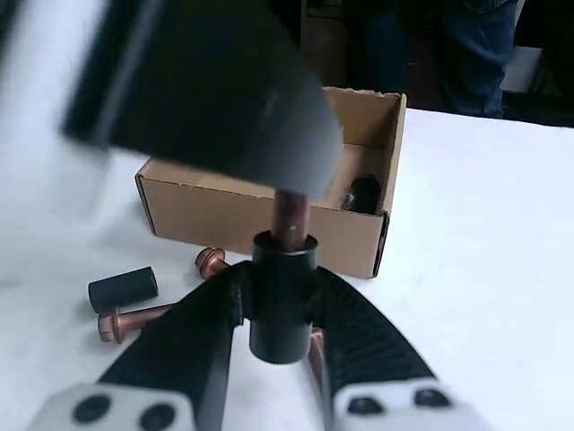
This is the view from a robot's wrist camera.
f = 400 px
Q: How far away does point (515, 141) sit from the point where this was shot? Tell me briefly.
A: Seen from the camera, point (515, 141) lies at a depth of 35.7 centimetres.
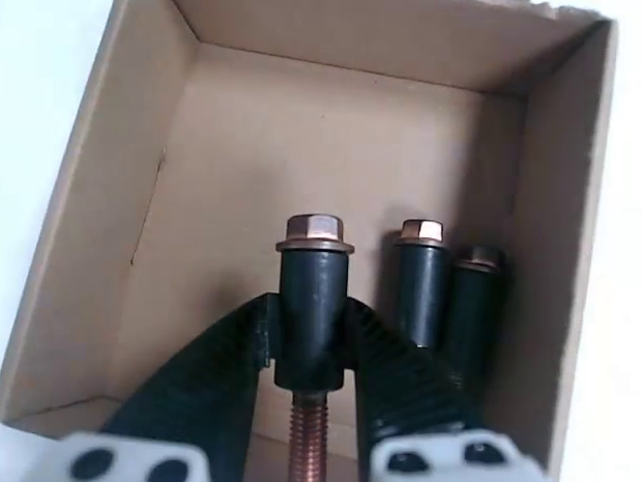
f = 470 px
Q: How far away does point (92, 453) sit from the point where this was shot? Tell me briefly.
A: Seen from the camera, point (92, 453) lies at a depth of 7.5 centimetres.
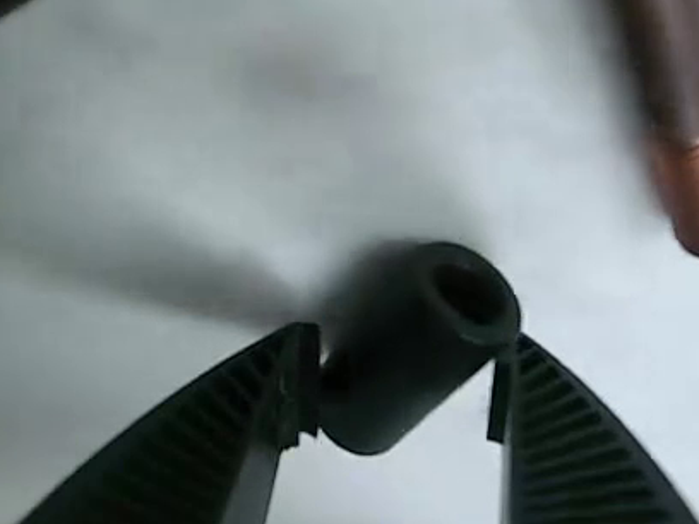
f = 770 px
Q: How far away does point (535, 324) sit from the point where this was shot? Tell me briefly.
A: Seen from the camera, point (535, 324) lies at a depth of 13.9 centimetres.
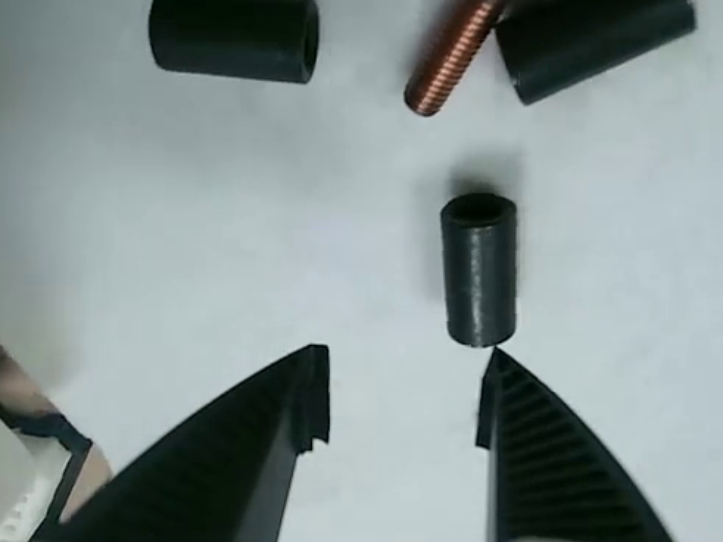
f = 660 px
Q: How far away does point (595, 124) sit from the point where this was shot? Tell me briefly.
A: Seen from the camera, point (595, 124) lies at a depth of 14.9 centimetres.
